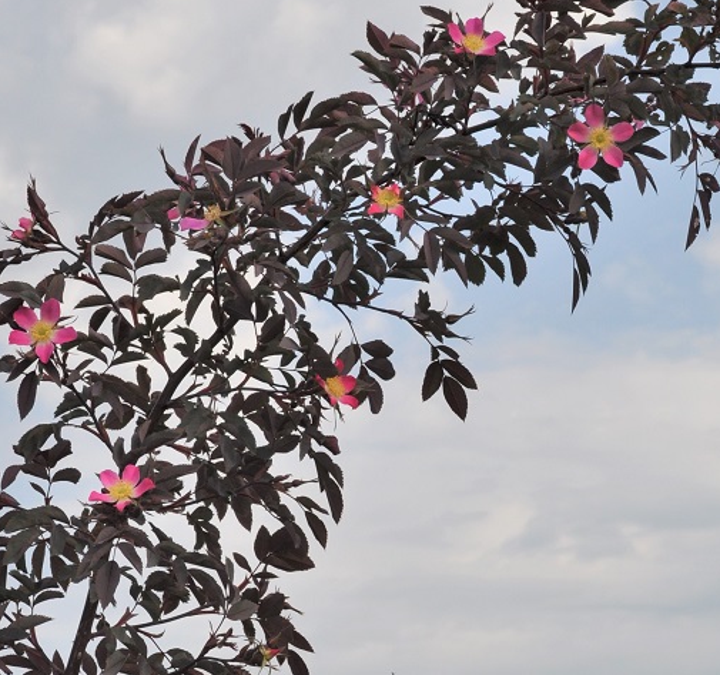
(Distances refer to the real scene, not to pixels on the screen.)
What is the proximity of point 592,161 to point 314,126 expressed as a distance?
76cm

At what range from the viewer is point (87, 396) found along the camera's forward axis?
3.61 m

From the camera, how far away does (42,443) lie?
12.1ft

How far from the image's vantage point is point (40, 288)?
3.56m

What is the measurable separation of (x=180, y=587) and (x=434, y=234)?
1123 millimetres

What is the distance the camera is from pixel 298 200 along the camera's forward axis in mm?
3547

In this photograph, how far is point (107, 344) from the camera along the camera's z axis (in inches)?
146

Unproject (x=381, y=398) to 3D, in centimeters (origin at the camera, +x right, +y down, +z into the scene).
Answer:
(6, 17, 370)

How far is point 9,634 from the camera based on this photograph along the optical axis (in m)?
3.57

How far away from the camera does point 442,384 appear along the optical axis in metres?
3.85

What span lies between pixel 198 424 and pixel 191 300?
369 mm

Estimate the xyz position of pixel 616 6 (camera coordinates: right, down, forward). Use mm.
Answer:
(731, -942, 3832)

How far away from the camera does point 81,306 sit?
3.66 metres

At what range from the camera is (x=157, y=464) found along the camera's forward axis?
350cm

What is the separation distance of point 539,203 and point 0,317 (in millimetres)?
1522

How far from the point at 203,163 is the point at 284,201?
35 cm

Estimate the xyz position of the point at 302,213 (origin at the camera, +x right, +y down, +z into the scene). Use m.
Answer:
(-0.16, -0.34, 3.68)

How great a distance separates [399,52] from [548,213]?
0.62 m
